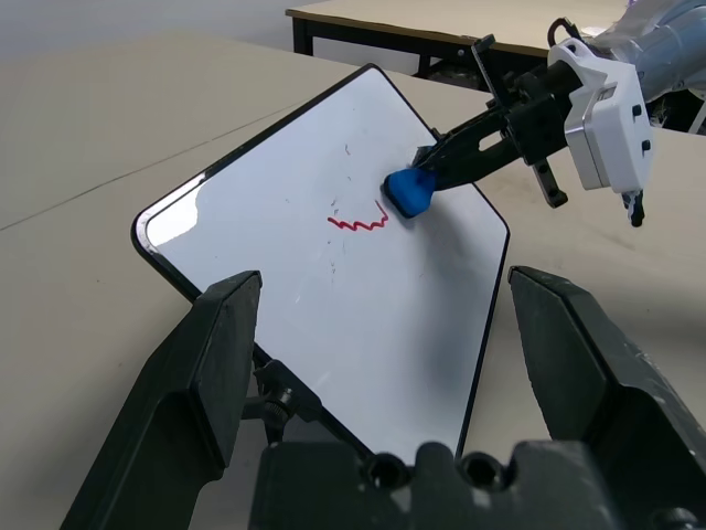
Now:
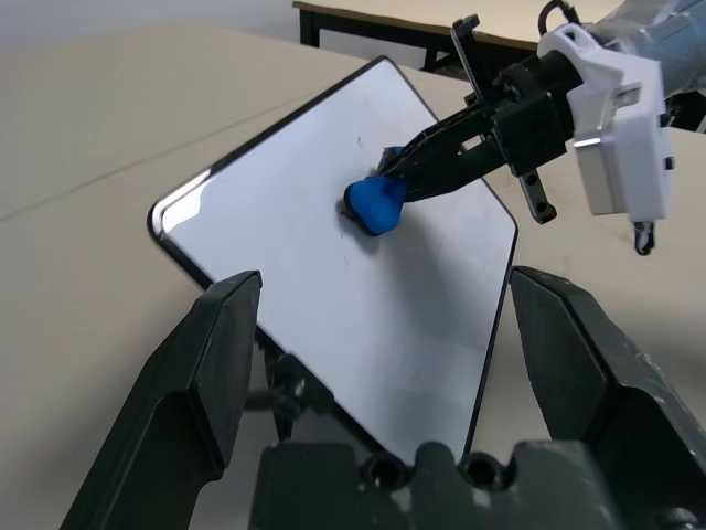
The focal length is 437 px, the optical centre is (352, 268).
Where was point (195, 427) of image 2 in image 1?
on the gripper
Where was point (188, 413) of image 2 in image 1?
on the gripper
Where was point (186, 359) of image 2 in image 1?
on the gripper
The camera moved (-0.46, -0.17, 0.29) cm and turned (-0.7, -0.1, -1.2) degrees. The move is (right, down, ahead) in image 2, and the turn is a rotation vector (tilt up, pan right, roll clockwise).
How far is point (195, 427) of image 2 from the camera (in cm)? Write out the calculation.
Same point in image 1: it moves with the camera, so can't triangulate
Depth by eye ≈ 7.7 cm
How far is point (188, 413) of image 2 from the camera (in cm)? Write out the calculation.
Same point in image 1: it moves with the camera, so can't triangulate
Depth by eye ≈ 7.4 cm
